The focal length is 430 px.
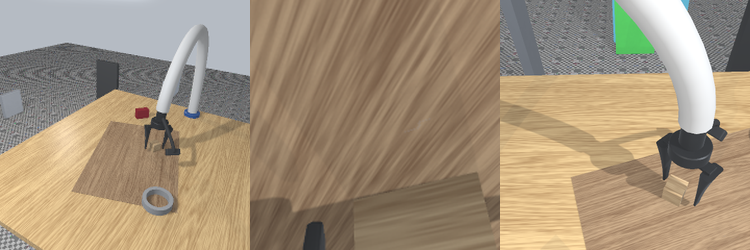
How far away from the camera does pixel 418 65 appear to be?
0.094m

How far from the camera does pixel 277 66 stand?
9.2cm

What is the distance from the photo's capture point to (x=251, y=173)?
11.8 centimetres

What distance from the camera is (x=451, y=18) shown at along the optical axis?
0.280 ft

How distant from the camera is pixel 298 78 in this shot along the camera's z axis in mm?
94

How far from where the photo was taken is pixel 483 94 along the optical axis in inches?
3.98

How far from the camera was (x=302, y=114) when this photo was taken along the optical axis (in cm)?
10.3

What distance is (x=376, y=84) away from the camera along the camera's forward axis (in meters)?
0.097
